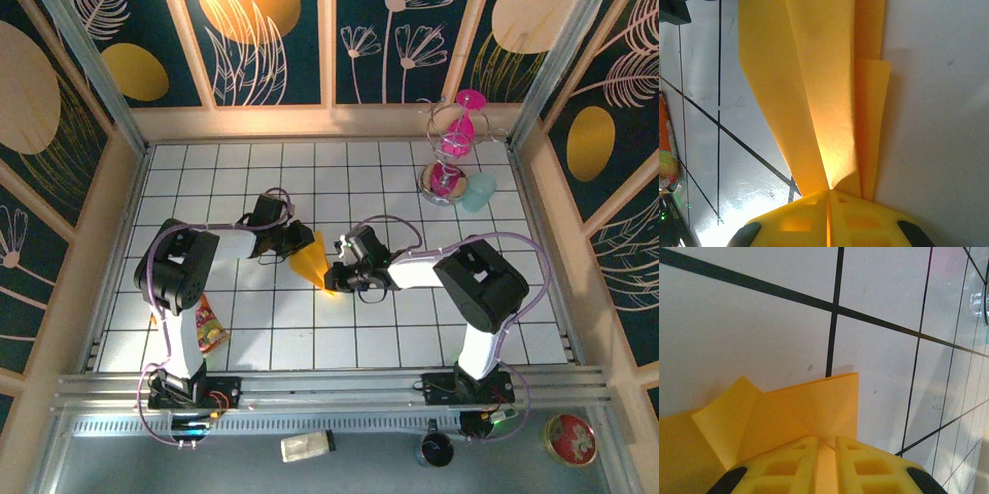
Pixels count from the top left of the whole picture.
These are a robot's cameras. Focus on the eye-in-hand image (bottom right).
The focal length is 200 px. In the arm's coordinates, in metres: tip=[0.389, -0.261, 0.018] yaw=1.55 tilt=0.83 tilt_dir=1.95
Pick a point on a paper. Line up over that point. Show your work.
Paper: pixel (798, 411)
Where the gripper would land: (821, 443)
Offset right in the image ≈ -0.012 m
Offset up in the image ≈ 0.019 m
Image right, in the arm's axes = (cos(yaw), sin(yaw)) = (cos(1.55), sin(1.55)) = (0.021, 1.000)
Image up, in the arm's axes = (-sin(yaw), cos(yaw)) = (-1.000, 0.021)
Move = offset right × image right + offset up × image up = -0.012 × (0.021, 1.000) + 0.019 × (-1.000, 0.021) = (-0.019, -0.012) m
Goal = tip + move = (0.389, -0.261) + (-0.019, -0.012) = (0.370, -0.273) m
Length of the move = √((-0.019)² + (-0.012)²) = 0.022 m
Lined up already (within 0.02 m)? 0.022 ≥ 0.02, so no
